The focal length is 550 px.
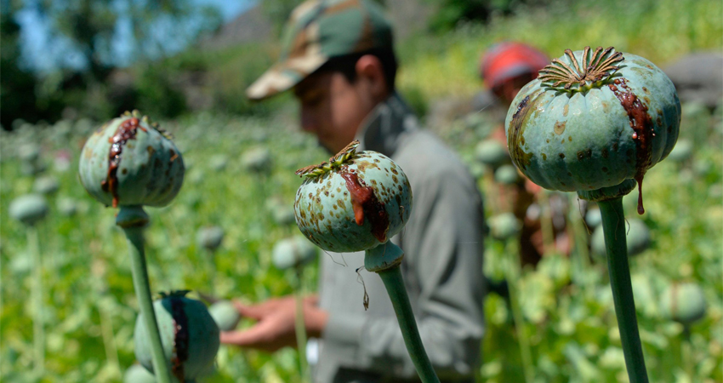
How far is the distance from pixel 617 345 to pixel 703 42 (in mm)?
3841

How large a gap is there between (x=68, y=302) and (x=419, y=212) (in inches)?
52.5

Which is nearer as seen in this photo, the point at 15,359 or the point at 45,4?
the point at 15,359

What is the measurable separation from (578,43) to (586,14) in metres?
2.43

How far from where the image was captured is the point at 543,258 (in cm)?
184

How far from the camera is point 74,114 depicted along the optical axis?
10570 mm

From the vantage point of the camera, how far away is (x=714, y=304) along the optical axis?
1367mm

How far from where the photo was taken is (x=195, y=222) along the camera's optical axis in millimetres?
2441

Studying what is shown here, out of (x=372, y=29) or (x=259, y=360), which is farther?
(x=259, y=360)

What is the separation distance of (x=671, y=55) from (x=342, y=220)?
4765 millimetres

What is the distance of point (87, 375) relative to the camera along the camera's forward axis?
1337 millimetres

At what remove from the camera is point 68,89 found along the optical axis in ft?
41.3

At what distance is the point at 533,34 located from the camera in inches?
217

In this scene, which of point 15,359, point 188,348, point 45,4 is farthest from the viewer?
point 45,4

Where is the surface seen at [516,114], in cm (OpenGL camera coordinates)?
(6, 3, -20)

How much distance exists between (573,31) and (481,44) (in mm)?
2002

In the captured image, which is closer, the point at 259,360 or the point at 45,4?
the point at 259,360

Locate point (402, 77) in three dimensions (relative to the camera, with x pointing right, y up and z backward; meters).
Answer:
(0.63, 1.74, -8.37)

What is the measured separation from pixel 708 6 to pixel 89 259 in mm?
4689

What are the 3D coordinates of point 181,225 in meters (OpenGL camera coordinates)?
(-0.82, -0.15, -2.50)

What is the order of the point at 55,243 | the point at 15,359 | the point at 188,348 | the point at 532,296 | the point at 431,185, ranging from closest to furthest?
the point at 188,348, the point at 431,185, the point at 15,359, the point at 532,296, the point at 55,243

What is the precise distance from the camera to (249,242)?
2.01m

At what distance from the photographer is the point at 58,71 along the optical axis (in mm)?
12344
